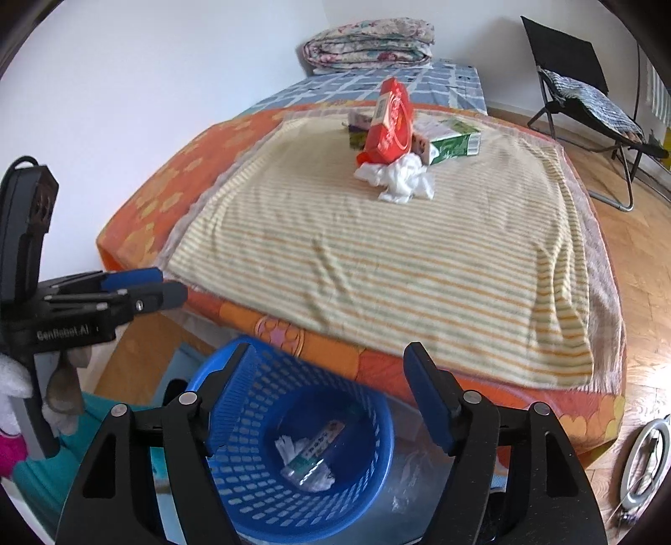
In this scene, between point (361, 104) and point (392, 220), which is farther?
point (361, 104)

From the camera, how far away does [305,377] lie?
0.396 m

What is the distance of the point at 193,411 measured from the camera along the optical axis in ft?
0.215

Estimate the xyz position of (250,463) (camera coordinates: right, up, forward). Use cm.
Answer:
(-12.7, -29.5, 31.9)

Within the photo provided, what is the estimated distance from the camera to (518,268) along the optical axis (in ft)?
0.683

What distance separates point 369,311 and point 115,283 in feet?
0.732

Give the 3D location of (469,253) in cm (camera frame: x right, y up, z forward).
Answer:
(13.9, 2.5, 23.0)

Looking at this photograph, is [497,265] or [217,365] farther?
[217,365]

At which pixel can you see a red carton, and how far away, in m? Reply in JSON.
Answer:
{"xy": [388, 123], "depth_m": 0.260}

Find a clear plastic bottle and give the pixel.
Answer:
(313,455)

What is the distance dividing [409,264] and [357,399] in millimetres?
275

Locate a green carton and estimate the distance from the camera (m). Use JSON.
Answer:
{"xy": [455, 144], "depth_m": 0.301}

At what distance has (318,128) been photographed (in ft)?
1.515

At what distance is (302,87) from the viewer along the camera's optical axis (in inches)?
38.47

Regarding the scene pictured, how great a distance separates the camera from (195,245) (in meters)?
0.323

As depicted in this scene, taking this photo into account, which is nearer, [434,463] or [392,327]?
[392,327]

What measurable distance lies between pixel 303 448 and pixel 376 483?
0.220 metres

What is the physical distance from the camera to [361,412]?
395 mm

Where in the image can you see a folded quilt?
(368, 42)

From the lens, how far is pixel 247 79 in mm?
898

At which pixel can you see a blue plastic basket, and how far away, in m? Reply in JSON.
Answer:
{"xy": [252, 473], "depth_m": 0.300}

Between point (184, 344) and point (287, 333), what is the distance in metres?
0.540

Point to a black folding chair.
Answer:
[568, 58]
